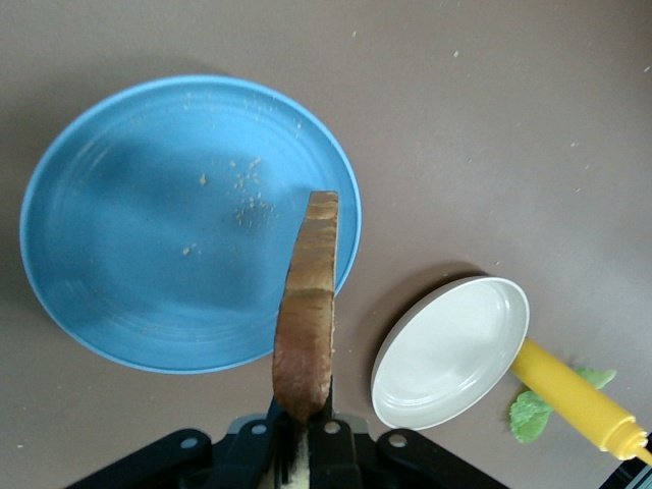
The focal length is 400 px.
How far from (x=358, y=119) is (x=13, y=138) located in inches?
7.88

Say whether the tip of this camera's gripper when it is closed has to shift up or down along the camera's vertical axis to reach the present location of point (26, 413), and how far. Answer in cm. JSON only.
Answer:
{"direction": "down", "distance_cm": 5.2}

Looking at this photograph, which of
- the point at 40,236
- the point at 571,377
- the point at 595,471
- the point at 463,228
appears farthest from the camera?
the point at 595,471

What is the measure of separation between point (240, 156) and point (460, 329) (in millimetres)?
312

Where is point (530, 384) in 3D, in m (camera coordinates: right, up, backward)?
(0.248, -0.168, -0.485)

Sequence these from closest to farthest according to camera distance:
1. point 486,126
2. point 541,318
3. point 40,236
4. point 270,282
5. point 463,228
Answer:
1. point 40,236
2. point 270,282
3. point 486,126
4. point 463,228
5. point 541,318

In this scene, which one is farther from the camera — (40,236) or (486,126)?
(486,126)

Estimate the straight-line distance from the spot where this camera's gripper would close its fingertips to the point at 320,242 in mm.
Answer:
65

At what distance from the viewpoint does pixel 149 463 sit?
0.100 meters

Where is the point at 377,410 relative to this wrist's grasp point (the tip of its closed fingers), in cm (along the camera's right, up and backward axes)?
(6.1, -10.7, -24.9)

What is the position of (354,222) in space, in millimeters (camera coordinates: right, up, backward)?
(17, 18, -272)

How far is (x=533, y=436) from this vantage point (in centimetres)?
61.8

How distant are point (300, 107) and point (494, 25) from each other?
16.8 cm

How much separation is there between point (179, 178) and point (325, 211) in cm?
10.2

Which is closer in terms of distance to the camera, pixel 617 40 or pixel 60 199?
pixel 60 199

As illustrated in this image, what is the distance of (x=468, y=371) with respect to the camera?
1.558 feet

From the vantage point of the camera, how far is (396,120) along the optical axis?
289 millimetres

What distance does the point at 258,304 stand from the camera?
0.999 ft

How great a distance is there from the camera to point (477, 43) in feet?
0.944

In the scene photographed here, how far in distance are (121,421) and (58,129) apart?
8.83 inches

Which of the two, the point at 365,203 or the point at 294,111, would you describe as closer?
the point at 294,111

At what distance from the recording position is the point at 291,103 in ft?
0.759

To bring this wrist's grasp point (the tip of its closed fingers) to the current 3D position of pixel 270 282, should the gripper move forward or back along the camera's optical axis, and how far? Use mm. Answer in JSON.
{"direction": "forward", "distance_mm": 137}

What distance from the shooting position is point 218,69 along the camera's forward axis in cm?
22.6

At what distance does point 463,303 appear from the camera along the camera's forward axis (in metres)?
0.411

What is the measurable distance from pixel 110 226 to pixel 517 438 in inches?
27.08

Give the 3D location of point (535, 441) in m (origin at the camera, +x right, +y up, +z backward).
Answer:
(0.363, -0.340, -0.690)
